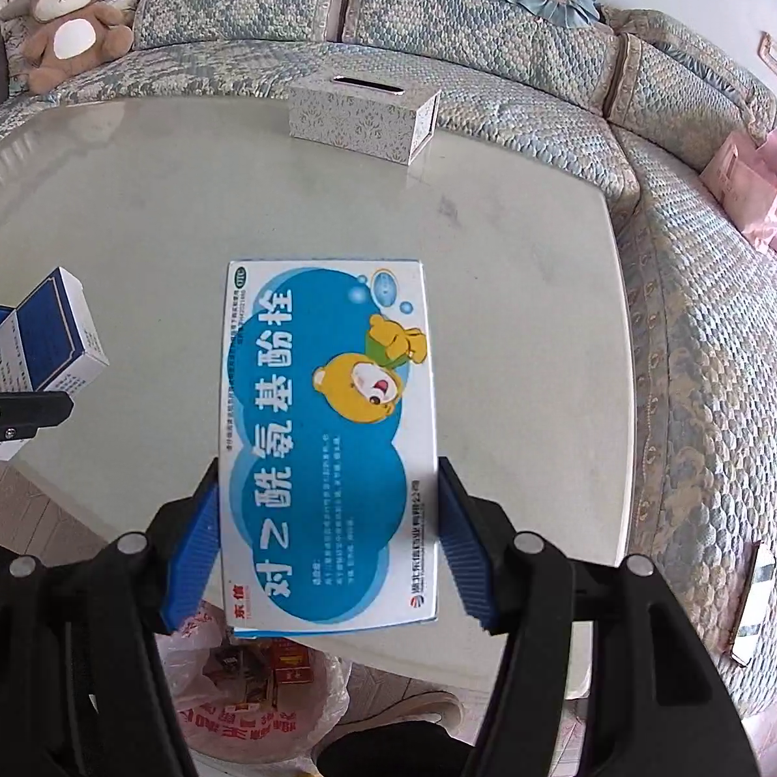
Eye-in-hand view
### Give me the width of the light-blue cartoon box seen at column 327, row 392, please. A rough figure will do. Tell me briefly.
It's about 0.06 m across.

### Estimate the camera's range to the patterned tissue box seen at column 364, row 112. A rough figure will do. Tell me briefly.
It's roughly 0.45 m from the lens.

